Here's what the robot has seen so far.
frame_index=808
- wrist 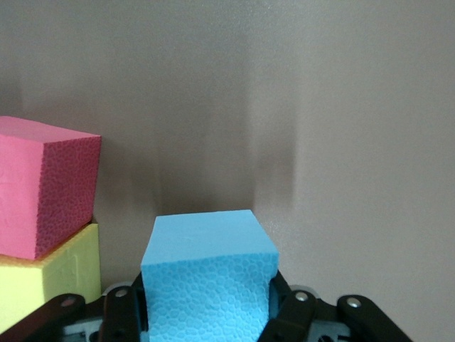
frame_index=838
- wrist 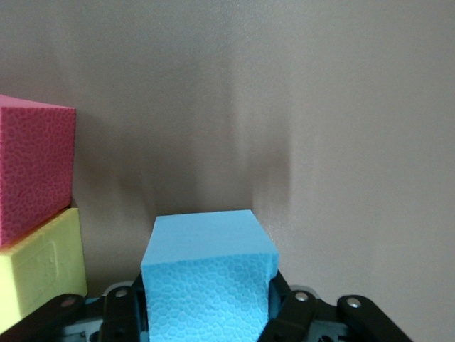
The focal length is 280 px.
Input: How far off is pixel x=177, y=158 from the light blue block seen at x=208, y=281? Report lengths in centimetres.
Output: 8.0 cm.
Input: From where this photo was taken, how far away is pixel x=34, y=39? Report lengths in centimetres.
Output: 15.3 cm.
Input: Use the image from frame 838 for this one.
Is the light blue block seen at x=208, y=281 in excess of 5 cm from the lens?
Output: Yes.
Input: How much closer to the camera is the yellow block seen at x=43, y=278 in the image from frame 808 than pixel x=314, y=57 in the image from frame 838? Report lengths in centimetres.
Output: 2.7 cm.
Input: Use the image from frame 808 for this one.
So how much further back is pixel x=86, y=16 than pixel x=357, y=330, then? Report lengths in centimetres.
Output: 7.6 cm.
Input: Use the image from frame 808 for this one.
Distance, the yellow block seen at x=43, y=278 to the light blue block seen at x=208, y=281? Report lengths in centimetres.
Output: 8.6 cm.
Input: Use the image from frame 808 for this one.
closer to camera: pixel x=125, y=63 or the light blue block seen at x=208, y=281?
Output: The light blue block seen at x=208, y=281.
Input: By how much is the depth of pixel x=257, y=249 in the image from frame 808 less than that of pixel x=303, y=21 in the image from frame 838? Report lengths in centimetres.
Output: 3.3 cm.
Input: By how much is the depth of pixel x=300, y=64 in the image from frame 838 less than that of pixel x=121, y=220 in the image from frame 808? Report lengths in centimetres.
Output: 2.9 cm.
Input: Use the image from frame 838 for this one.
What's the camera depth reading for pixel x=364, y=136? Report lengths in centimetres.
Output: 17.5 cm.
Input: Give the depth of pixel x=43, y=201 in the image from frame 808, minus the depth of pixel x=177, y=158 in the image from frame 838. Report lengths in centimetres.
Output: -3.8 cm.
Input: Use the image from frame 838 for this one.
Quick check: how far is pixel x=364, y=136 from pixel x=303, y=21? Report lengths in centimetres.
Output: 8.0 cm.
